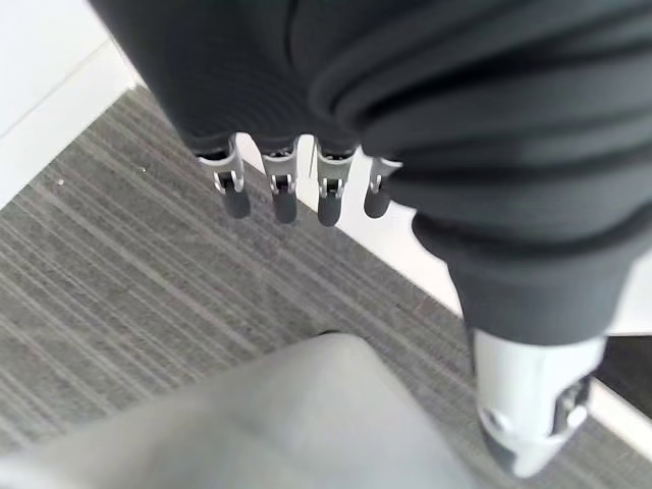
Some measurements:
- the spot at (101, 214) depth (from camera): 52.3 cm.
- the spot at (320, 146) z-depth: 9.7 cm.
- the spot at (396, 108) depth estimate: 5.4 cm.
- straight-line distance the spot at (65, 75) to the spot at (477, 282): 66.3 cm.
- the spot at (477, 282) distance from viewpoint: 6.2 cm.
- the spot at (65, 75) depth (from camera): 47.5 cm.
